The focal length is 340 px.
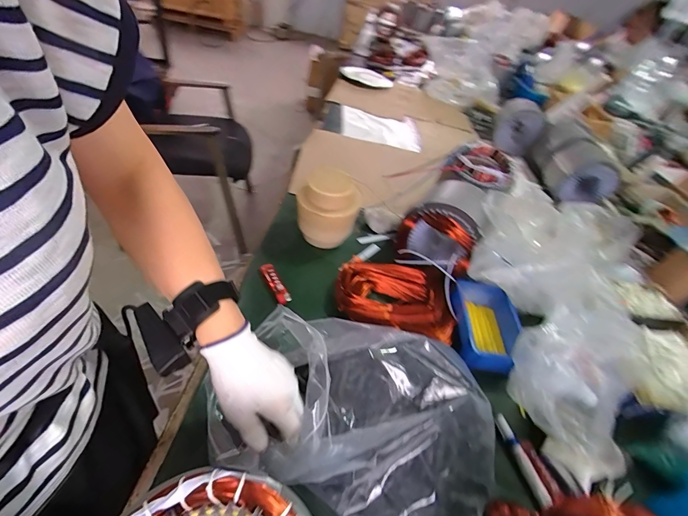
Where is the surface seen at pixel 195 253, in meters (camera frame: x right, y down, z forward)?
(-0.143, -0.004, 0.324)

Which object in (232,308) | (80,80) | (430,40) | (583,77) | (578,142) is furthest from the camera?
(430,40)

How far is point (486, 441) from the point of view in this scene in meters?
0.380

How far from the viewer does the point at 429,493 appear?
0.345 metres

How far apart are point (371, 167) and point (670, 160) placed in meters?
1.359

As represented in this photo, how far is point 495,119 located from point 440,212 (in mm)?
1126

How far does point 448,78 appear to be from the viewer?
1640mm

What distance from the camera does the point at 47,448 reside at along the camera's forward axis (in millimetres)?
275

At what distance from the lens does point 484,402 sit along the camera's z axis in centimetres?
40.5

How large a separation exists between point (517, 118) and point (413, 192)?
2.716ft

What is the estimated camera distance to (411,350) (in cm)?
40.9

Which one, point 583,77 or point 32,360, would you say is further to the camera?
point 583,77

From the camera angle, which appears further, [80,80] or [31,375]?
[80,80]

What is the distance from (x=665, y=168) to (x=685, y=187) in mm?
118

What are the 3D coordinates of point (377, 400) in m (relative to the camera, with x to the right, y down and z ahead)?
(0.039, 0.164, 0.388)

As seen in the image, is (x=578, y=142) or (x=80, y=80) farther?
(x=578, y=142)

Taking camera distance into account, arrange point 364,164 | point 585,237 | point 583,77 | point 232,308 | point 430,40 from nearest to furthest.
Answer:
1. point 232,308
2. point 585,237
3. point 364,164
4. point 583,77
5. point 430,40

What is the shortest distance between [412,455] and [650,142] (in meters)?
1.798

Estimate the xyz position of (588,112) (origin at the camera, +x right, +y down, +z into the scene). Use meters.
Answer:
(0.939, -0.562, 1.297)

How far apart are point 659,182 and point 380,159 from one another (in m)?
1.076

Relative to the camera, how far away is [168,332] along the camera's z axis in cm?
32.1

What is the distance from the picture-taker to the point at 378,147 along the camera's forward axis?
1.045 meters

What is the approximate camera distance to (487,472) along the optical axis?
376 mm
